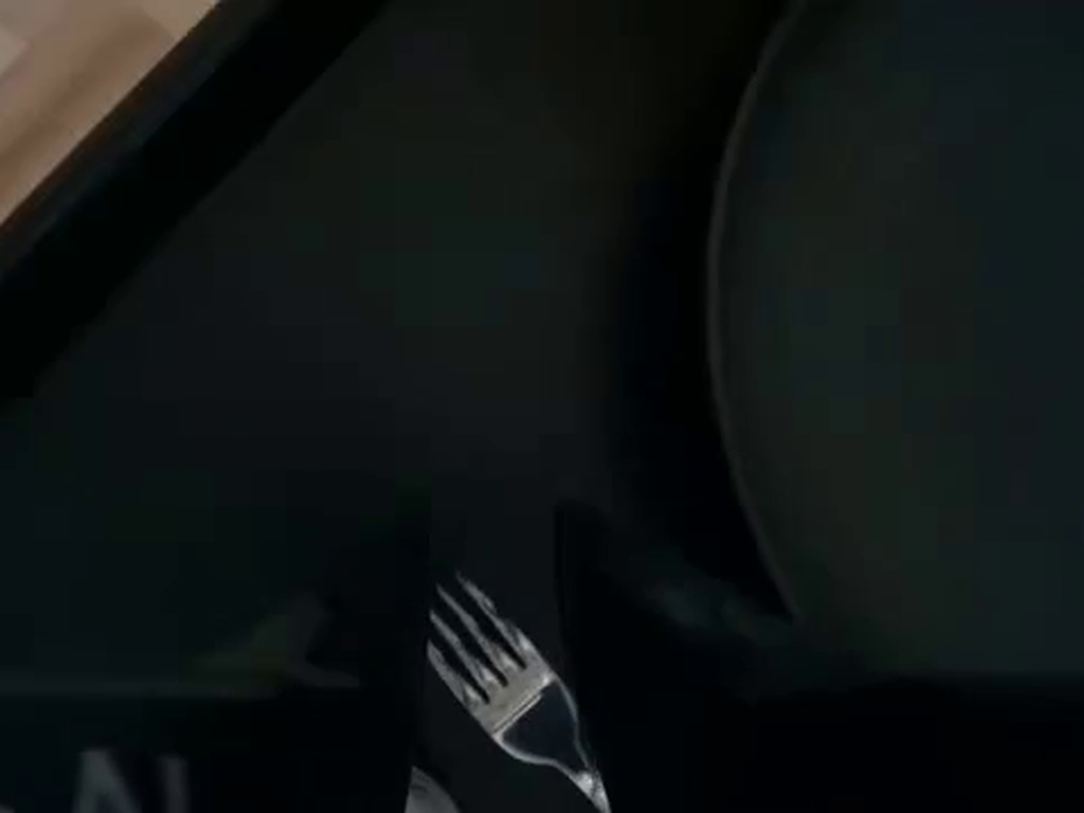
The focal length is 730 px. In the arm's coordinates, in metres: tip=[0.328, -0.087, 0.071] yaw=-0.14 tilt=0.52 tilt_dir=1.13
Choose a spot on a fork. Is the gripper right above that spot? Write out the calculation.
Fork: pixel (488, 665)
Spot straight below the gripper: (427, 533)
Offset right in the image ≈ 0.016 m
Offset up in the image ≈ -0.033 m
Image right, in the arm's axes = (cos(yaw), sin(yaw)) = (cos(-0.14), sin(-0.14)) = (0.990, -0.140)
Image up, in the arm's axes = (-sin(yaw), cos(yaw)) = (0.140, 0.990)
Move = offset right × image right + offset up × image up = 0.016 × (0.990, -0.140) + (-0.033) × (0.140, 0.990) = (0.011, -0.035) m
Goal = tip + move = (0.328, -0.087) + (0.011, -0.035) = (0.339, -0.122) m
Length of the move = √(0.011² + (-0.035)²) = 0.037 m
Lined up (within 0.02 m)? 0.037 ≥ 0.02, so no
